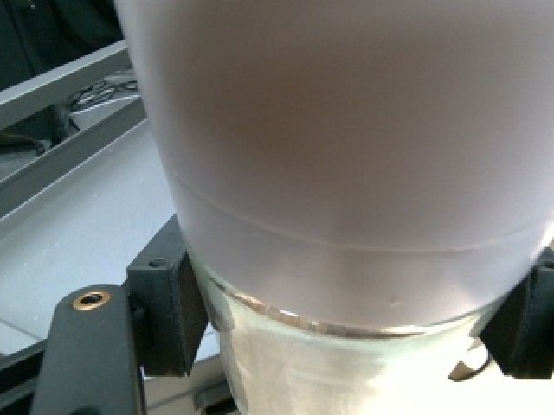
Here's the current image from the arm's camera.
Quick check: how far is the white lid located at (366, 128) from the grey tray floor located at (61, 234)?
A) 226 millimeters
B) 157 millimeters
A
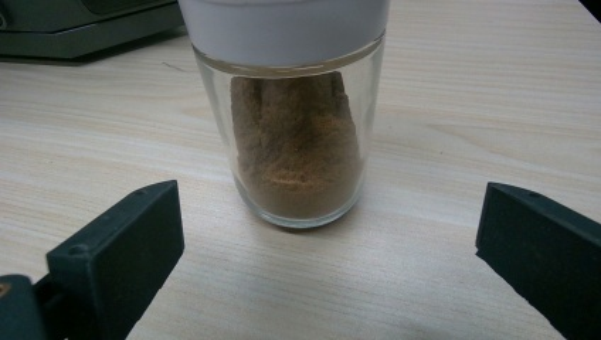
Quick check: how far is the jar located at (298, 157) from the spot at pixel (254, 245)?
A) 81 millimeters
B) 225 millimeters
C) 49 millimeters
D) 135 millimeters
C
